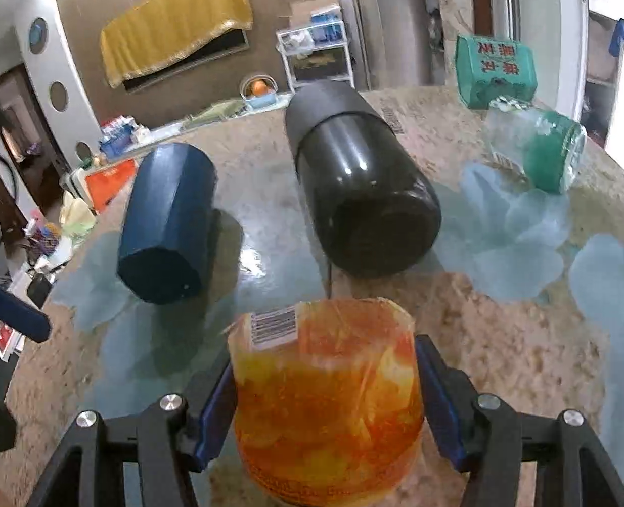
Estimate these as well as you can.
Tell me the distance from the camera to the surface at (224, 365). I need it in m.
Answer: 0.096 metres
Looking at this photo, what's the depth of the surface at (359, 133)? I need it in m.
Answer: 0.169 metres
Quick one: depth of the surface at (551, 76)? I need it in m.
Answer: 0.997 metres
How far into the scene is the surface at (494, 384), counting from the camera? I need it in m.
Answer: 0.117 metres
closest to cam between the surface at (360, 497) and the surface at (345, 50)?
Answer: the surface at (360, 497)
Measure the straight-line distance from the surface at (359, 133) to the surface at (345, 50). I need it in m.
Answer: 1.431 metres
Are the camera and the surface at (207, 503) separated by more than 0.07 metres? (yes/no)
Answer: yes
How far apart are the surface at (551, 76) and the surface at (207, 503) in real space, point to point? I need it in m.
Answer: 1.810 metres
